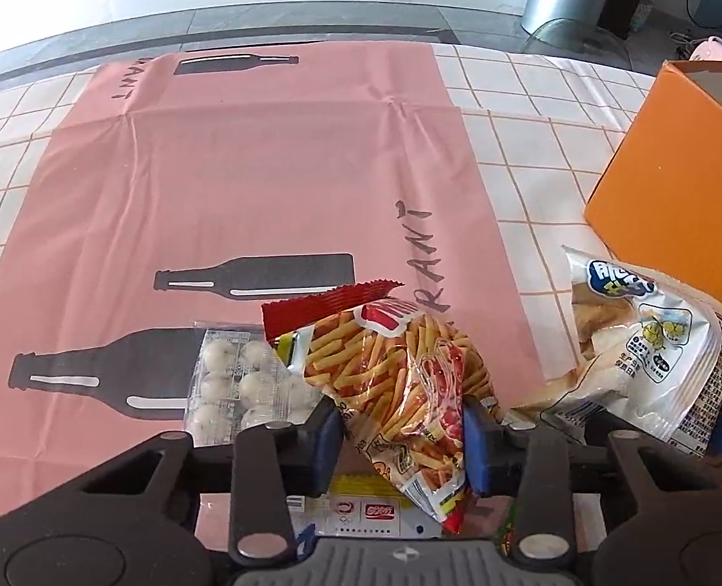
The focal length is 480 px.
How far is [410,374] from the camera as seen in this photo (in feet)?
0.457

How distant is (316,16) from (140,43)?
526 millimetres

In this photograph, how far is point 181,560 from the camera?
2.17 inches

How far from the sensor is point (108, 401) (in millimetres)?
186

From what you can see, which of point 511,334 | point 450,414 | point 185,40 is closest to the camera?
point 450,414

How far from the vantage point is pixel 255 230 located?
24.4 centimetres

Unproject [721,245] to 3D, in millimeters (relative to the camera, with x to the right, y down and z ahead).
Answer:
(174, -23, 184)

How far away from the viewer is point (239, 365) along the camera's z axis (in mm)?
182

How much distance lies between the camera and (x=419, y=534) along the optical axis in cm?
15.4

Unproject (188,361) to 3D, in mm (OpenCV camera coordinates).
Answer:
(-76, 30, 201)

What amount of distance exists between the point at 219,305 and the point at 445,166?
157mm

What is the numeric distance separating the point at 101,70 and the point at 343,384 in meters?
0.365

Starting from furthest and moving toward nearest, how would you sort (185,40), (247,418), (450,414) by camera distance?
1. (185,40)
2. (247,418)
3. (450,414)

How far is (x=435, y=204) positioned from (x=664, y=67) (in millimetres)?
146

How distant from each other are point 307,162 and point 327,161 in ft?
0.040

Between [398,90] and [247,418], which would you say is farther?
[398,90]

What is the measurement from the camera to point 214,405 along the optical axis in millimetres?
170

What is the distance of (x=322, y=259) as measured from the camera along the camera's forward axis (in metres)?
0.236

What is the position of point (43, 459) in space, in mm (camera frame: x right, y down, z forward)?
(-140, 71, 166)

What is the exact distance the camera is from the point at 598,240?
26.0cm

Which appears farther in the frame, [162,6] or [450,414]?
[162,6]

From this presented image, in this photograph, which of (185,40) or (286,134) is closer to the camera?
(286,134)

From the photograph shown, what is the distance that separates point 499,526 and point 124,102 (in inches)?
13.81
